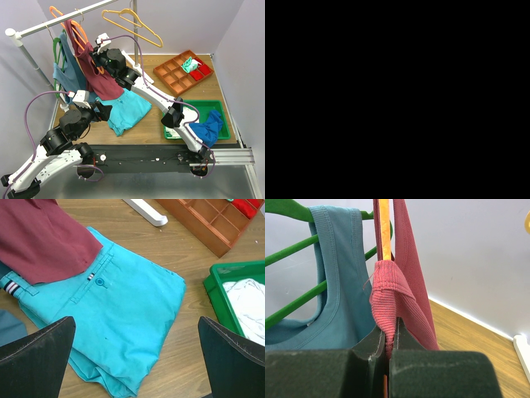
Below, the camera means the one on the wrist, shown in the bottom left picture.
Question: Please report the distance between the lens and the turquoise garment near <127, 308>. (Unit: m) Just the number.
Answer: 0.431

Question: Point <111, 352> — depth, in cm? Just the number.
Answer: 38.0

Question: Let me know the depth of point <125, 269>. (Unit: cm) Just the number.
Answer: 46.3

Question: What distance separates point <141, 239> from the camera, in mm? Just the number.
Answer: 547

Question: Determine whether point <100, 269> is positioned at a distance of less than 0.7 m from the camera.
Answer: Yes.

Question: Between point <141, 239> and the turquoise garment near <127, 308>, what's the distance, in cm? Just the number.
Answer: 20.5

